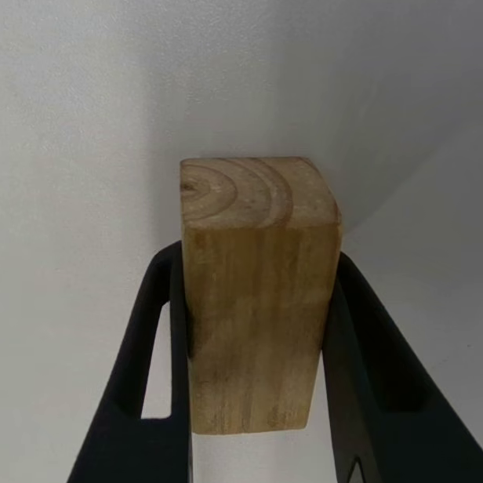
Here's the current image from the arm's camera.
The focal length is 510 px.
<question>Does a 0.01m opening suffice to grasp one of the arched building blocks across its width? True or false?</question>
<answer>False.</answer>
<question>What's your best estimate of how long one of the arched building blocks is?</question>
<answer>That's around 0.063m.</answer>
